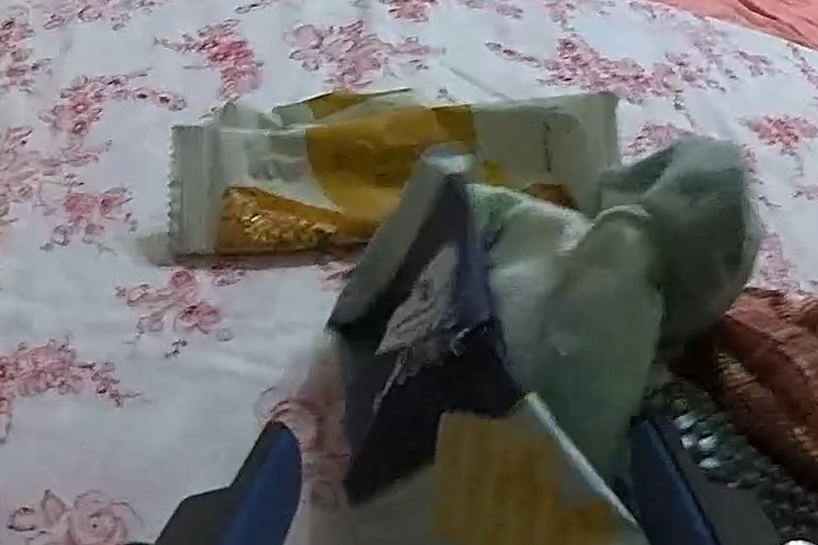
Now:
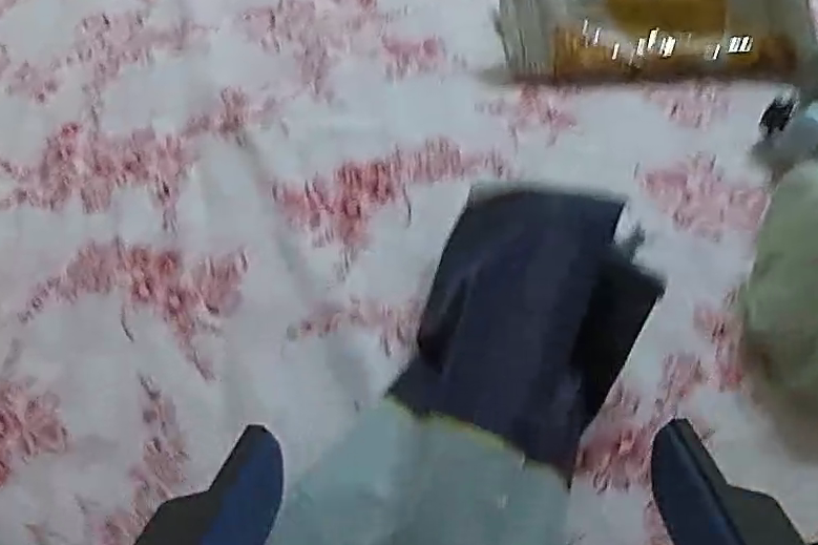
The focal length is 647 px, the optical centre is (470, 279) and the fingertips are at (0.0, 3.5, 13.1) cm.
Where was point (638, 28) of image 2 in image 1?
[339, 181]
